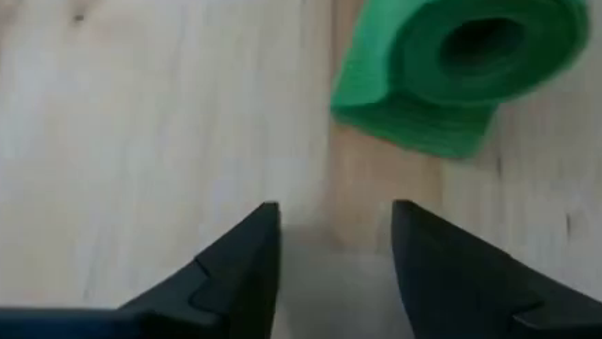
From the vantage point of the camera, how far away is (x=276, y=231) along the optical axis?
0.315ft

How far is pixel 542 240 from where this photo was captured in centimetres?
11.5

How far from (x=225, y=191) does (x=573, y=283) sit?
0.296ft

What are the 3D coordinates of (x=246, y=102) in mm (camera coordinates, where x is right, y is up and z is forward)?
(-16, 20, 131)

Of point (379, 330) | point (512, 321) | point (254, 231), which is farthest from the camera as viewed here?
point (379, 330)

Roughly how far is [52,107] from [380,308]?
11.0 cm

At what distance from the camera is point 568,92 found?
0.13 meters

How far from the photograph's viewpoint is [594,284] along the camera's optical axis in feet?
0.36

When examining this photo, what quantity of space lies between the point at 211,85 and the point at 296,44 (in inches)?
1.17

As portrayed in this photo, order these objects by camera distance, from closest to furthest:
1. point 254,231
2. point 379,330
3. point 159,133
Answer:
1. point 254,231
2. point 379,330
3. point 159,133

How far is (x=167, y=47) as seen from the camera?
0.14 m

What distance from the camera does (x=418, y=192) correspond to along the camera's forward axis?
120mm

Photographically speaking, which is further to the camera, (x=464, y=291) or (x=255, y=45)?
(x=255, y=45)

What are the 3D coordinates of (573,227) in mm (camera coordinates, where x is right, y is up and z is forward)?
(70, -15, 116)

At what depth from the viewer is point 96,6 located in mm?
146

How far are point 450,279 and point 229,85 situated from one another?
0.09 meters

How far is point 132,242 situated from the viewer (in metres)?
0.12

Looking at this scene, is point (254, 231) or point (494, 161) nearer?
point (254, 231)

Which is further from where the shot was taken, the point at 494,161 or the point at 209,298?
the point at 494,161

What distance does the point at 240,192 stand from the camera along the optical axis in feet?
0.40

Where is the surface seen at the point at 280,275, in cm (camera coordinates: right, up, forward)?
(-0.5, -2.6, 11.2)

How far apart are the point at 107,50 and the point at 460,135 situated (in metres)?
0.11

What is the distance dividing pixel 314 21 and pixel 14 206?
4.08 inches
